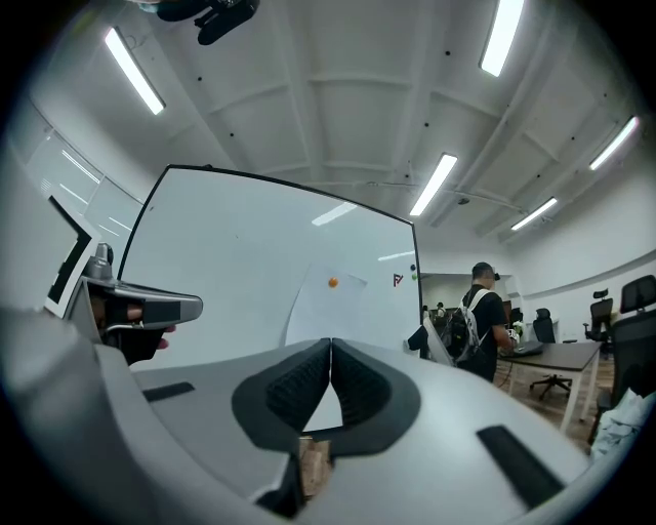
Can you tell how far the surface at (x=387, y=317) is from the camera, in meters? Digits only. 0.581
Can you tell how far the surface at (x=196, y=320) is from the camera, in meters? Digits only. 0.353
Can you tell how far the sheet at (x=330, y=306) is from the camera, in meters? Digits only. 0.513
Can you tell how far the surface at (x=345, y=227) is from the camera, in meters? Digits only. 0.628
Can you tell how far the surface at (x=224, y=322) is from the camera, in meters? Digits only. 0.385
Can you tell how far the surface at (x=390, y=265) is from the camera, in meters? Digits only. 0.656
